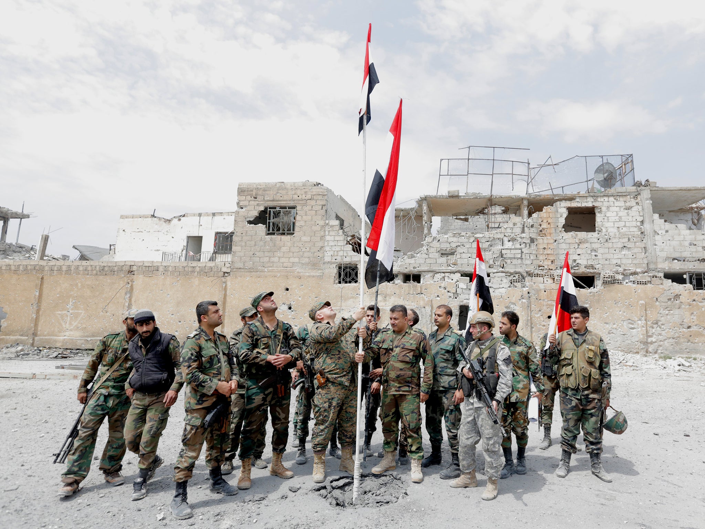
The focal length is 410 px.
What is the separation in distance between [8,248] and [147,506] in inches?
1270

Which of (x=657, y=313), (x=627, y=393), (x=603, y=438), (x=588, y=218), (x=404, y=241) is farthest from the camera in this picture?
(x=404, y=241)

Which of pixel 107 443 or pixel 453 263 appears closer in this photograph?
pixel 107 443

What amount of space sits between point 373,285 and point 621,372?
31.2 ft

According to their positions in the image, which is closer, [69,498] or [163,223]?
[69,498]

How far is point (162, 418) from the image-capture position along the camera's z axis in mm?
3977

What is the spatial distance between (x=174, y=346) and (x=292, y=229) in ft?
33.8

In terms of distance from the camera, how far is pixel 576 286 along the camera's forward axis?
12.9 metres

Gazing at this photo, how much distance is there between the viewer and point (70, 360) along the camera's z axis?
13.5 m

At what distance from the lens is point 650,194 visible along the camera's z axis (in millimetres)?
12961

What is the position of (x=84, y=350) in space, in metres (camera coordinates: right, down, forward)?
(-9.71, 3.10, 14.94)

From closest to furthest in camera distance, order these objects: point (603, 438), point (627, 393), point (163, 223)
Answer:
1. point (603, 438)
2. point (627, 393)
3. point (163, 223)

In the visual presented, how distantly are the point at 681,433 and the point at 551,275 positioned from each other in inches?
284

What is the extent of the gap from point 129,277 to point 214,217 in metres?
12.9

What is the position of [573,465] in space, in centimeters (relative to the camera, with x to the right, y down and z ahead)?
(254, 231, 473)

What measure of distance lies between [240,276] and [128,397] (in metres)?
10.1

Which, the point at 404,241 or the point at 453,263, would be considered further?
the point at 404,241

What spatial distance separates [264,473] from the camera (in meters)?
4.43

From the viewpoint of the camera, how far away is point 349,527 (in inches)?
131

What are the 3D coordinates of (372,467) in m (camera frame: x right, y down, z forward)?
(0.22, 2.28, 4.62)

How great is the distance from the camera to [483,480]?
13.9 feet

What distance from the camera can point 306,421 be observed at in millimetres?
4965

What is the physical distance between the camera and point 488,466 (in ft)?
12.9
